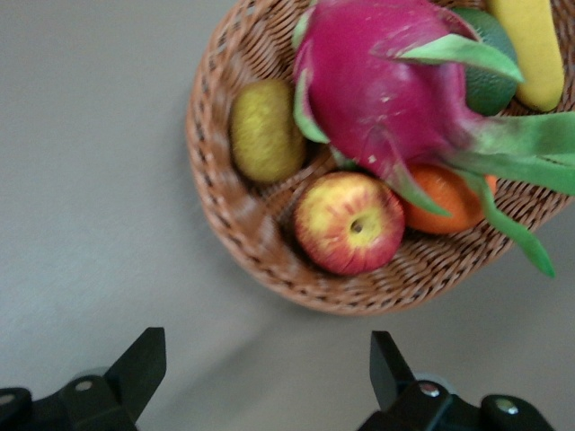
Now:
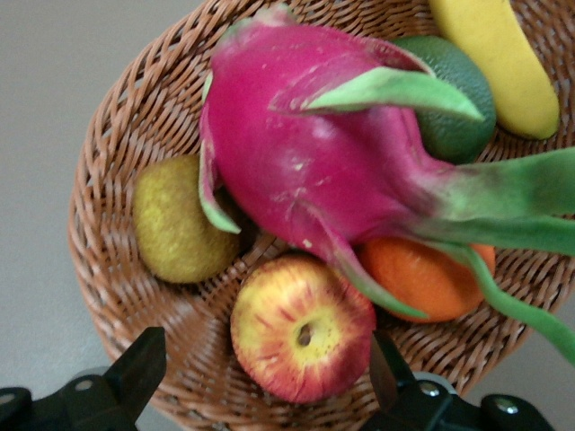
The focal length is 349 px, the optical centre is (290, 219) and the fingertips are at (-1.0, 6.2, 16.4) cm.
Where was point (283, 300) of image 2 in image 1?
[347, 198]
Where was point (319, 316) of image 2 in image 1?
[368, 214]
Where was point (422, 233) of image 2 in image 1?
[454, 162]
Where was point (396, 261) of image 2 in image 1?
[428, 183]
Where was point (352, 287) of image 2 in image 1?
[394, 197]
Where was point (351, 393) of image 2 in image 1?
[372, 279]
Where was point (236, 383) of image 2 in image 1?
[292, 259]
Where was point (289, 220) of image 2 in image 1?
[366, 138]
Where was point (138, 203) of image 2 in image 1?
[242, 112]
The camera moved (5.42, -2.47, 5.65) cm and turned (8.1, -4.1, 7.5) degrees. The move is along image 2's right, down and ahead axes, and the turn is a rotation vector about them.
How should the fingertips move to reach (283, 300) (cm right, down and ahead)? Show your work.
In image 1: (347, 198)
Lens distortion: small
Without the rotation = (347, 198) rotated by (-8.1, 4.1, -7.5) degrees = (373, 238)
Disparity in x = 373 − 283 = 90 px
Pixels from centre = 373 − 290 = 83 px
Depth = (focal length × move right − pixels from centre × move ahead) / disparity = (349 × 5.42 − 83 × 5.65) / 90 = (1891.58 − 468.95) / 90 = 1422.63 / 90 = 15.8 cm
Right of the camera = (x − centre x) × depth / focal length = (283 − 290) × 15.8 / 349 = -0.3 cm
Down from the camera = (y − centre y) × depth / focal length = (300 − 219) × 15.8 / 349 = 3.7 cm
Offset = (right, down, depth) − fingertips = (-0.3, 3.7, 15.8) − (-1.0, 6.2, 16.4) = (0.7, -2.5, -0.6) cm
If I closed now, would that point be between the fingertips? no
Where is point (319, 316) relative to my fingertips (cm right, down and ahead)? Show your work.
In image 1: (368, 214)
Lens distortion: small
Without the rotation = (368, 214) rotated by (-8.1, 4.1, -7.5) degrees = (397, 252)
Disparity in x = 397 − 319 = 78 px
Pixels from centre = 397 − 290 = 107 px
Depth = (focal length × move right − pixels from centre × move ahead) / disparity = (349 × 5.42 − 107 × 5.65) / 78 = (1891.58 − 604.55) / 78 = 1287.03 / 78 = 16.5 cm
Right of the camera = (x − centre x) × depth / focal length = (319 − 290) × 16.5 / 349 = 1.4 cm
Down from the camera = (y − centre y) × depth / focal length = (316 − 219) × 16.5 / 349 = 4.6 cm
Offset = (right, down, depth) − fingertips = (1.4, 4.6, 16.5) − (-1.0, 6.2, 16.4) = (2.4, -1.6, 0.1) cm
If I closed now, would that point be between the fingertips? maybe
